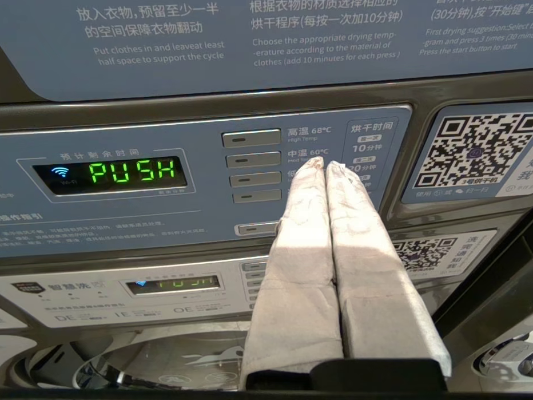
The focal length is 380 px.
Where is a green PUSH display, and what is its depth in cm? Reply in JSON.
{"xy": [132, 172], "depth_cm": 19.1}
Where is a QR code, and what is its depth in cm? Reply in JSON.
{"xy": [481, 148], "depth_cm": 22.3}
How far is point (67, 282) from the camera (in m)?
0.280
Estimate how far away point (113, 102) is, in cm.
15.7
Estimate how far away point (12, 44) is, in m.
0.133
